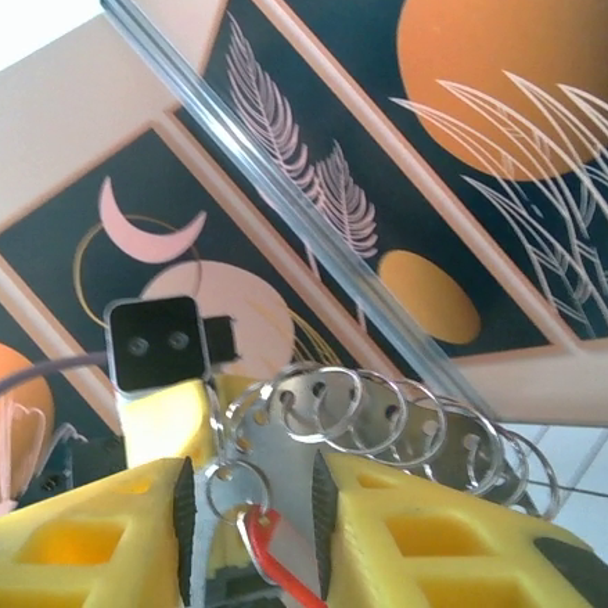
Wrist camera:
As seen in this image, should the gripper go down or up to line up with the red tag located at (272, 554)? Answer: down
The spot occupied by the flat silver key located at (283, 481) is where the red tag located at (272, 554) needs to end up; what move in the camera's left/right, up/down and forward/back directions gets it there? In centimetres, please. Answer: right 0.3, up 2.5 and back 0.6
